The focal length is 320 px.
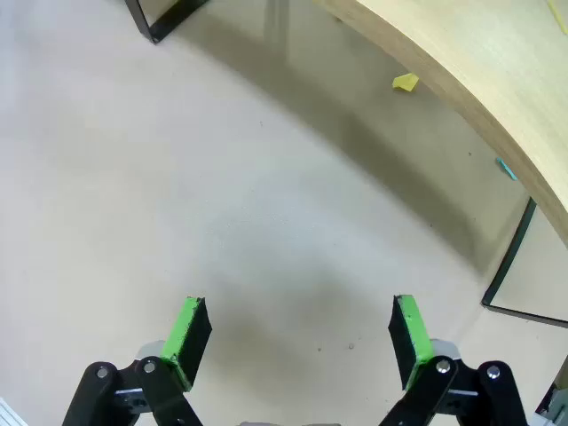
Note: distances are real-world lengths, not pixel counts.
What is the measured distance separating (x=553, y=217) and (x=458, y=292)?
0.166m

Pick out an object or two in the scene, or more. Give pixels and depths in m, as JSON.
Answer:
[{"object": "yellow scrap", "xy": [406, 83], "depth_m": 0.257}]

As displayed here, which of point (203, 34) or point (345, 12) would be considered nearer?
point (345, 12)

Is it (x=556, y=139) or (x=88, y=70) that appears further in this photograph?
(x=88, y=70)

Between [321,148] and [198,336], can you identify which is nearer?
[198,336]

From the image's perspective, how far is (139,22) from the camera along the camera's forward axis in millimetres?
220

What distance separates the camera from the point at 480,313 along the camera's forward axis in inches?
10.19

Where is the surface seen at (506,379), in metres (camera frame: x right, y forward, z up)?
(0.068, 0.072, -0.049)

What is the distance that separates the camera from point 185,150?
0.799 feet

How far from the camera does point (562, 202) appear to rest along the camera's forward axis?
9.7cm

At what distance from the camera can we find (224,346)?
23.6cm

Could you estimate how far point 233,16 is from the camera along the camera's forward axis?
0.257 meters

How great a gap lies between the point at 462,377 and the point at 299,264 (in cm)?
17.1

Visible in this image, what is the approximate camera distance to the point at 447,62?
9.5cm

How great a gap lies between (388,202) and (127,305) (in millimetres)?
229

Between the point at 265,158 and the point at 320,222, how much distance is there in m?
0.066

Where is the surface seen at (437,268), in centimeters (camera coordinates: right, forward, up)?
(13.5, 25.7, -4.3)

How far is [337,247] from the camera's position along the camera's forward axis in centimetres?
25.0
